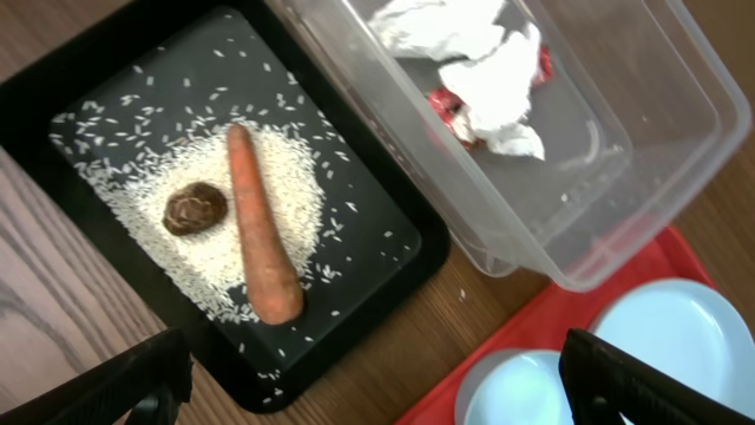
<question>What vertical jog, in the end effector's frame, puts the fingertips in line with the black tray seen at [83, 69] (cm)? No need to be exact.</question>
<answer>Shift 5 centimeters up.</answer>
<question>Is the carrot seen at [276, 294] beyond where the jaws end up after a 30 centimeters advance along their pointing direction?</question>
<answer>No.</answer>
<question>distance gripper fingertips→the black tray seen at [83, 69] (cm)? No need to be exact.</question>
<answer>I estimate 29 centimeters.</answer>
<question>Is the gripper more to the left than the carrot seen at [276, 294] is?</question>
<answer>No.</answer>
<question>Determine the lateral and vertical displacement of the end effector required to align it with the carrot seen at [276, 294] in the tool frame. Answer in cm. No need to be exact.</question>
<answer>It's 7 centimeters left and 9 centimeters down in the gripper's frame.</answer>
